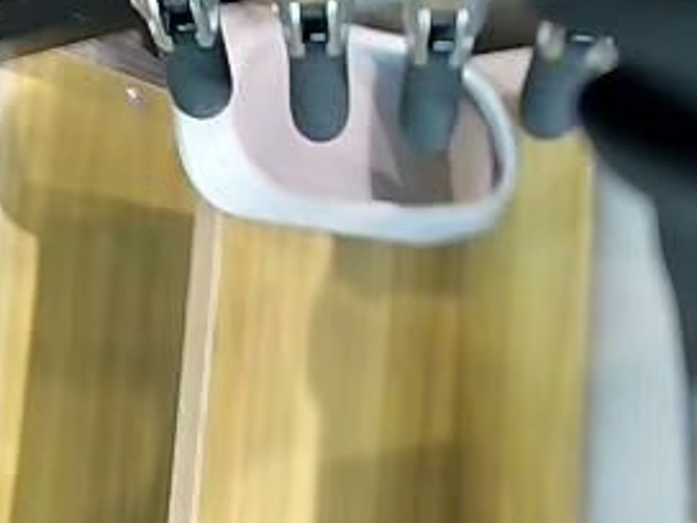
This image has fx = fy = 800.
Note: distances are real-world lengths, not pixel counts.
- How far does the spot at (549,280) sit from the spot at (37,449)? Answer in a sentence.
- The Euclidean distance from the spot at (37,449) to the spot at (549,280) measures 28.9 centimeters.
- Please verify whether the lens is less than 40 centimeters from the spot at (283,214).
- Yes.
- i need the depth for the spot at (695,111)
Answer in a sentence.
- In this image, the depth of the spot at (695,111) is roughly 7.1 centimeters.
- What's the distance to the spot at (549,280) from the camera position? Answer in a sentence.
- The distance between the lens and the spot at (549,280) is 43.5 centimeters.
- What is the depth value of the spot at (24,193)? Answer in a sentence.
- The camera is separated from the spot at (24,193) by 42.5 centimeters.
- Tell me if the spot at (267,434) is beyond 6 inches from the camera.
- Yes.
